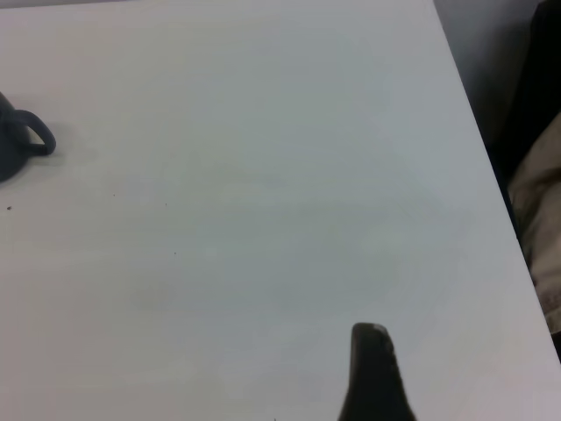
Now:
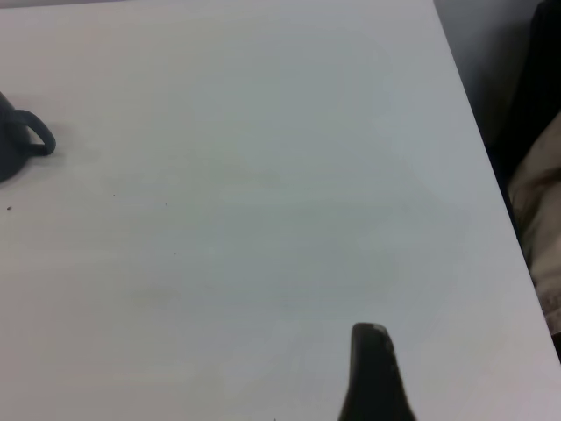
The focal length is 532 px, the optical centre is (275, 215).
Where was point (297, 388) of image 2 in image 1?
[297, 388]
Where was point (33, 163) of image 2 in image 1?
[33, 163]
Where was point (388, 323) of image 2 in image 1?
[388, 322]
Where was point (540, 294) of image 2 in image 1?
[540, 293]
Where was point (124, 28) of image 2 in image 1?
[124, 28]
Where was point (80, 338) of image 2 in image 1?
[79, 338]
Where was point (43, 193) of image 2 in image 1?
[43, 193]
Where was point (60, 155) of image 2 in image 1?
[60, 155]
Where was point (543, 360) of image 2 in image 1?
[543, 359]
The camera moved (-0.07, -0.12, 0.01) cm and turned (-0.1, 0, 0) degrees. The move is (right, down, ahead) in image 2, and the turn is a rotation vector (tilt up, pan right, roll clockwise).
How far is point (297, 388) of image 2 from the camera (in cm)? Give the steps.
Same point in image 1: (297, 388)
Lens distortion: small
With the camera's turn undone = (297, 388) rotated by (0.1, 0, 0) degrees = (297, 387)
Disparity in y = 387 - 388 = -1 px, too small to triangulate
Depth ≈ 45.2 cm
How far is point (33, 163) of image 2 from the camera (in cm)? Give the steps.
Same point in image 1: (33, 163)
Lens distortion: small
With the camera's turn undone = (33, 163) rotated by (0.1, 0, 0) degrees = (33, 162)
Disparity in y = 162 - 163 = -1 px, too small to triangulate
Depth ≈ 58.0 cm
